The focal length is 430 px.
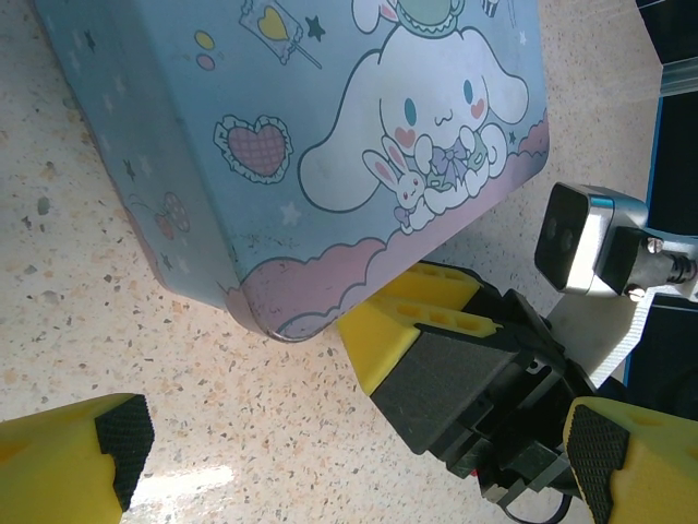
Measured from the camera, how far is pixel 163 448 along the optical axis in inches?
6.33

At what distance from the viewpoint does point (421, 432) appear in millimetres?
168

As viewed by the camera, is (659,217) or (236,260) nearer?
(236,260)

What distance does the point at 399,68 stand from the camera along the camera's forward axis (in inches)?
5.02

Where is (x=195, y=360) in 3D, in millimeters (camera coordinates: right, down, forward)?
(-61, 39, 167)

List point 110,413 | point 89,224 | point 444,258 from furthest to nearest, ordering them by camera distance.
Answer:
point 444,258 > point 89,224 > point 110,413

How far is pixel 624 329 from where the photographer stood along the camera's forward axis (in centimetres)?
16.5

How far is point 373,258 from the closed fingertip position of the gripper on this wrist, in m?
0.048

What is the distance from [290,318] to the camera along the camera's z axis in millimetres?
107

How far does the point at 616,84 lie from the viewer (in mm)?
504

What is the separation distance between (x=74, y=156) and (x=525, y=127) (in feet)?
0.568

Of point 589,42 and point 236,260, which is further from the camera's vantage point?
point 589,42

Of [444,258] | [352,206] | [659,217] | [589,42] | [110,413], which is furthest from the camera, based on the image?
[659,217]

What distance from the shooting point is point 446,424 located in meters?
0.164

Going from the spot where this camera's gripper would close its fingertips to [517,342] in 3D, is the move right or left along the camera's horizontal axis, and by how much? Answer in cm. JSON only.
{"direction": "right", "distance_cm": 6.2}

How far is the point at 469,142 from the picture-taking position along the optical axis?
156 mm

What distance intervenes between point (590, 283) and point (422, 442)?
9.1cm

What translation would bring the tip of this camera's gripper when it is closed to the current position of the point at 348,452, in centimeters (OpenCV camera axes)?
(-0.2, 7.0, 13.7)

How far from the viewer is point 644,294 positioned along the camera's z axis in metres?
0.160

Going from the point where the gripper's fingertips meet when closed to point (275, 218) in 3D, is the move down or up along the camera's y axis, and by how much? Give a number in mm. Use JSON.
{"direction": "up", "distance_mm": 44}

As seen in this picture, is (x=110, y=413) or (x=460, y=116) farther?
(x=460, y=116)

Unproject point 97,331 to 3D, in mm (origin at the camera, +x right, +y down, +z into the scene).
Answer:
(-85, 24, 143)

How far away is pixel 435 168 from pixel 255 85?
6.9 cm

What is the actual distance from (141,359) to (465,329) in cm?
12.1

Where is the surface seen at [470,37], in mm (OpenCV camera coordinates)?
(43, -80, 150)

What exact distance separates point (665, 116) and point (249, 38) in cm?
83.5

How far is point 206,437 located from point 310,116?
0.446ft
